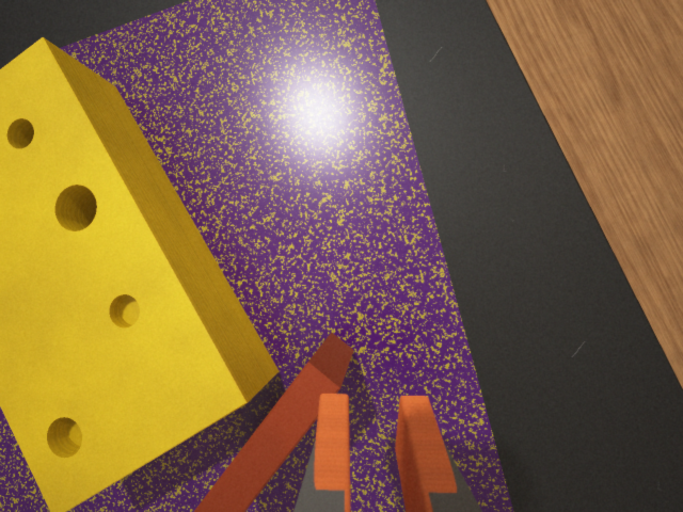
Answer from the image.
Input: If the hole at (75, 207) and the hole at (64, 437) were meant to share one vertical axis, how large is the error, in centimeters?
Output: 10.3
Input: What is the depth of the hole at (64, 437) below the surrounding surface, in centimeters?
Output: 0.9
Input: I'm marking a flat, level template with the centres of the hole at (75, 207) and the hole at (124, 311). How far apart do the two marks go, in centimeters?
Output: 5.3
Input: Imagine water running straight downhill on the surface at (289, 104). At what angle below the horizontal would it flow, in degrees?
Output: 0
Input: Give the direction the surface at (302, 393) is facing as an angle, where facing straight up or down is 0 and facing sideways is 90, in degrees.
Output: 0
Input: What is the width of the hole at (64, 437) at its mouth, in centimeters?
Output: 1.8
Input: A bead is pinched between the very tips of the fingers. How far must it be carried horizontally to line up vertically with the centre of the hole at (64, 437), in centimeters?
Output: 14.2
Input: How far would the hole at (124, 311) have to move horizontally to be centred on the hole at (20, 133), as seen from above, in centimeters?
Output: 10.0
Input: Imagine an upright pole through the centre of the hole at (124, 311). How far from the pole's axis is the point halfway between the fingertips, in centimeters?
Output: 11.3
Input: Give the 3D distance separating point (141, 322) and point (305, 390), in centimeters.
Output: 8.1
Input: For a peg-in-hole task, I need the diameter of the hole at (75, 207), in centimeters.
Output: 2.1
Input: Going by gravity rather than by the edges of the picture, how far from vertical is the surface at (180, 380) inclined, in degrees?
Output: 90
